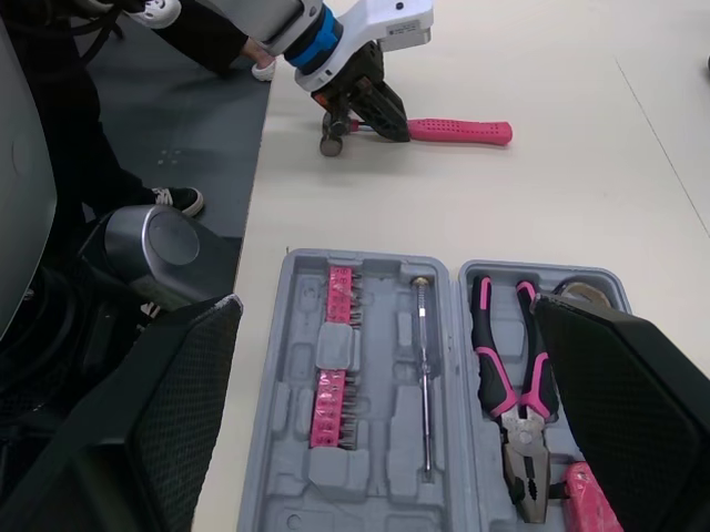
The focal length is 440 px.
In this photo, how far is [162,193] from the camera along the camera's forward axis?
52.12 inches

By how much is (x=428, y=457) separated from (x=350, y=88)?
0.292 m

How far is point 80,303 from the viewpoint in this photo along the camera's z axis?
315mm

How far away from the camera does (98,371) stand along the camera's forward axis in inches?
12.22

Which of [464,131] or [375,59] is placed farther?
[464,131]

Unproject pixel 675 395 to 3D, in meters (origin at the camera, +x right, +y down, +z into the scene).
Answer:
(0.044, 0.017, 0.060)

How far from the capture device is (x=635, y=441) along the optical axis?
0.067 meters

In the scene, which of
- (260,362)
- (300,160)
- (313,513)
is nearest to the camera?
(313,513)

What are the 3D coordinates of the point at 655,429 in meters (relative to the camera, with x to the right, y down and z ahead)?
(0.043, 0.023, 0.063)

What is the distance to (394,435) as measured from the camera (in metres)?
0.255

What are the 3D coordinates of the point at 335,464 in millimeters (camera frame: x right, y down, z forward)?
(-12, 110, 243)

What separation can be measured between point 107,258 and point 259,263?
0.517 feet

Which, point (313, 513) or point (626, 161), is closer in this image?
point (313, 513)

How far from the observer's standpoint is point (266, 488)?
24.3 cm

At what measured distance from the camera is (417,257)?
317mm

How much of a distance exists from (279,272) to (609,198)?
294 mm

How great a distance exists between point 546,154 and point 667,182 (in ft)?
0.370

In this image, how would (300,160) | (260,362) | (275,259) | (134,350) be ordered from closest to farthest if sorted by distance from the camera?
(134,350) < (260,362) < (275,259) < (300,160)

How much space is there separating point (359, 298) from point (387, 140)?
0.175 m

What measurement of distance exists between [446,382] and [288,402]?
0.321 ft

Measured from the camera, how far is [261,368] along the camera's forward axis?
11.34 inches

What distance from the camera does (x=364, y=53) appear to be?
346mm

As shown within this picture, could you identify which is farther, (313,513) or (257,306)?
(257,306)
